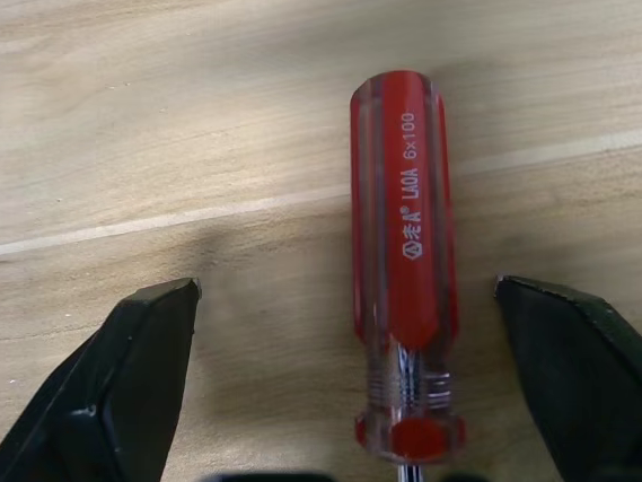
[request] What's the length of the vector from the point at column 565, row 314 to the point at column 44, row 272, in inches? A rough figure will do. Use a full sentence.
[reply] The estimated distance from the point at column 44, row 272 to the point at column 565, row 314 is 5 in.
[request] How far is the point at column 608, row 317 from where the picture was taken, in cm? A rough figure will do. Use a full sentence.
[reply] Measured from the camera, the point at column 608, row 317 is 7 cm away.
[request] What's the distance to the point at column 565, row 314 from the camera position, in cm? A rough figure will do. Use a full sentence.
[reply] The distance from the camera to the point at column 565, row 314 is 8 cm.
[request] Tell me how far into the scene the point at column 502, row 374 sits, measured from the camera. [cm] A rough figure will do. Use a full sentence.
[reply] In camera coordinates, the point at column 502, row 374 has a depth of 10 cm.
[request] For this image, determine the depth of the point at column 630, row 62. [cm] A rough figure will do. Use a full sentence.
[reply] In this image, the depth of the point at column 630, row 62 is roughly 12 cm.
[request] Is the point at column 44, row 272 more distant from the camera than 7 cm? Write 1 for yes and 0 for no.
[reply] 1
